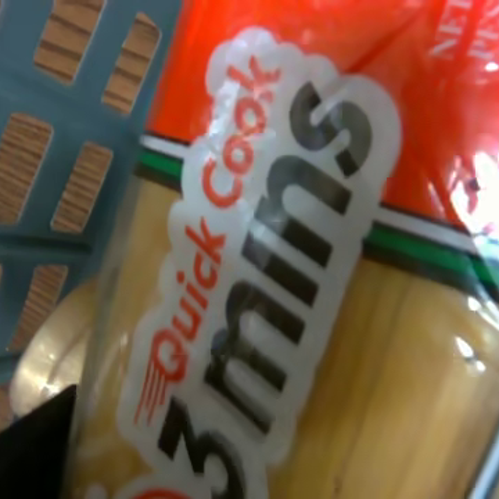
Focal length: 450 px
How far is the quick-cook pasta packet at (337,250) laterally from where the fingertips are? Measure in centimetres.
My estimate is 1.2 cm right.
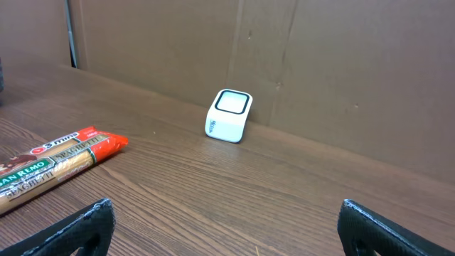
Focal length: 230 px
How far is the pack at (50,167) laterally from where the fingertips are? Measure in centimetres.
My estimate is 25.4 cm left.
